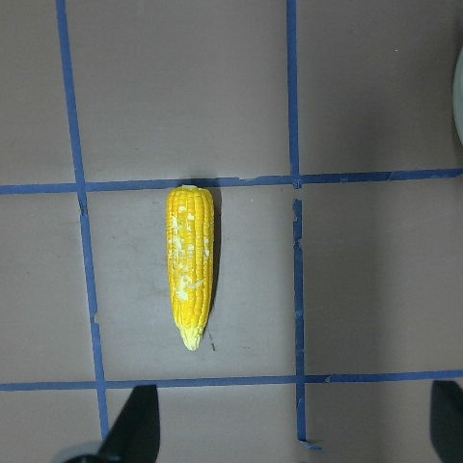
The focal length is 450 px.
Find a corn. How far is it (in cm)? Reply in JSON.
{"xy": [190, 203], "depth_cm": 45.1}
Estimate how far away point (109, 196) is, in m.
0.50
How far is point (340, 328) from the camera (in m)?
0.52
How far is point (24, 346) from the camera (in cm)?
53.0
